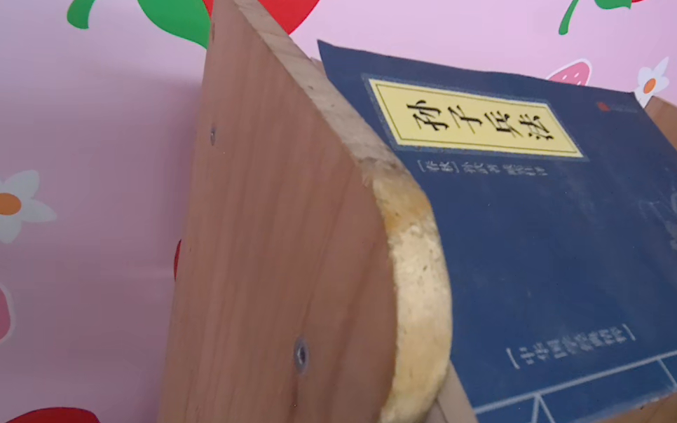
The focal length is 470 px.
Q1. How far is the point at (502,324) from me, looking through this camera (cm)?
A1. 11.8

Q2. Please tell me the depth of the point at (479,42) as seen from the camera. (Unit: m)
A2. 0.435

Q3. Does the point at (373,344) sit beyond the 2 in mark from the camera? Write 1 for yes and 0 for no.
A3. 1

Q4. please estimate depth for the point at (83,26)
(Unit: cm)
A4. 32.6

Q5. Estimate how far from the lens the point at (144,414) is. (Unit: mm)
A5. 541

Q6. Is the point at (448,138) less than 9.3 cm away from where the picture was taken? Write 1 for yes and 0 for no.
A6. 0

